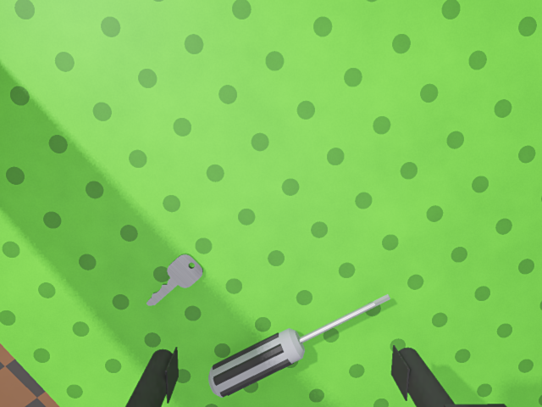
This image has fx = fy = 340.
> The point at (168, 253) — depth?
Estimated at 21.3 cm.
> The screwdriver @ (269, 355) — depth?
Estimated at 20.6 cm.
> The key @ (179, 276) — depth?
Estimated at 21.3 cm.
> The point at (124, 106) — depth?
Estimated at 19.6 cm.
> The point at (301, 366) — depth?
Estimated at 23.0 cm.
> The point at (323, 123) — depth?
Estimated at 20.1 cm.
